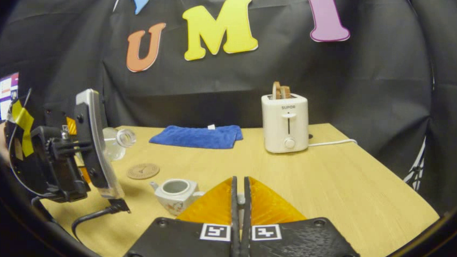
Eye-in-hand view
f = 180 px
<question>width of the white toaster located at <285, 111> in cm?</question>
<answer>Probably around 12.4 cm.</answer>
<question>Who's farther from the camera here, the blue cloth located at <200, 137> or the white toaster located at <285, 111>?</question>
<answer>I'd go with the blue cloth.</answer>
